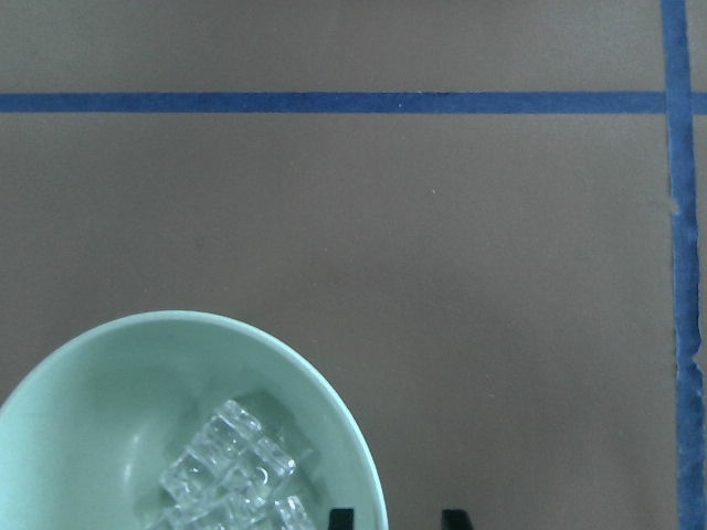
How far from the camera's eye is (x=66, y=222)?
9.16 inches

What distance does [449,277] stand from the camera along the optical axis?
0.206 meters

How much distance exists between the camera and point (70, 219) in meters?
0.233

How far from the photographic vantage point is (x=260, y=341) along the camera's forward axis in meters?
0.170

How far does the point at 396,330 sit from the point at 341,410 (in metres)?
0.041

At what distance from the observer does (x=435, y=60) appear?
0.223 meters

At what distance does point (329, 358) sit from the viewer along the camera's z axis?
0.678 ft

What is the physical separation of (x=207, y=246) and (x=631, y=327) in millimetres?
175

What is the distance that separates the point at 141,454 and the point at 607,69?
243 mm

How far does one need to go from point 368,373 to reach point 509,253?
74mm

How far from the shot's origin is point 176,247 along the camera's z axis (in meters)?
0.224

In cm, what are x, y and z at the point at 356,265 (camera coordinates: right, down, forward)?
(0.1, 0.1, 21.2)

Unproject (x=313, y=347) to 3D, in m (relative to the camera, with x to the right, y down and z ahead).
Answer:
(-0.017, 0.034, 0.208)

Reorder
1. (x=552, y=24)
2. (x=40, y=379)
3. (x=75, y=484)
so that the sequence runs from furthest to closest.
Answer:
(x=552, y=24), (x=75, y=484), (x=40, y=379)

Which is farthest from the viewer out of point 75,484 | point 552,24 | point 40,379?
point 552,24

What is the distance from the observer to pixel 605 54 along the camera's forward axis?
21.4cm

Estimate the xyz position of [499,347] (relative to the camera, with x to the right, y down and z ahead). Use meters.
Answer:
(0.056, 0.033, 0.199)

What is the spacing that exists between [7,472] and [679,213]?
0.259 metres

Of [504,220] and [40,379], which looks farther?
[504,220]

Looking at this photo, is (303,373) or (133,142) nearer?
(303,373)

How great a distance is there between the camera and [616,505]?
0.606ft

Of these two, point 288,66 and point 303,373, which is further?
point 288,66

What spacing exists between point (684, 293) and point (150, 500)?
8.58 inches
